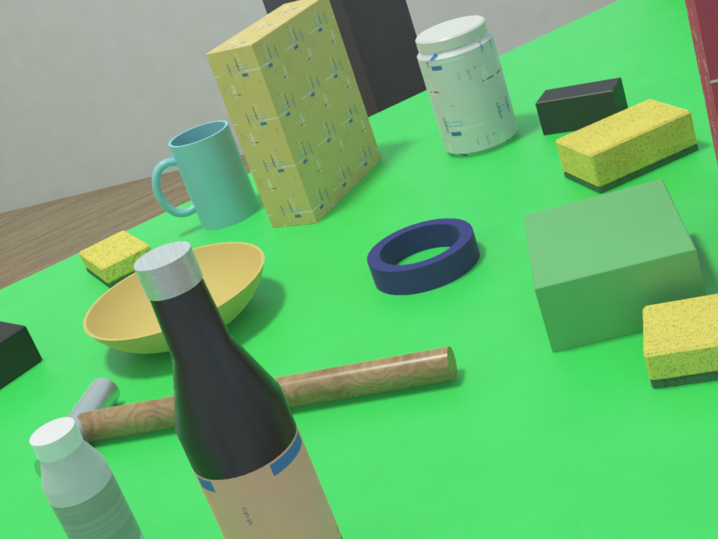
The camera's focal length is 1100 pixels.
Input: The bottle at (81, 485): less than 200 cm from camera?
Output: Yes
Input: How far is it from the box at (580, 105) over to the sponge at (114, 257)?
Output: Roughly 53.3 cm
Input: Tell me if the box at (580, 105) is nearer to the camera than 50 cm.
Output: No
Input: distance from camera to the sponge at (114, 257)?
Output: Roughly 121.5 cm
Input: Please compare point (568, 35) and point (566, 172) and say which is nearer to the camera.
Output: Point (566, 172)
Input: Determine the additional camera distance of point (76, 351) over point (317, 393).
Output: Roughly 25.8 cm
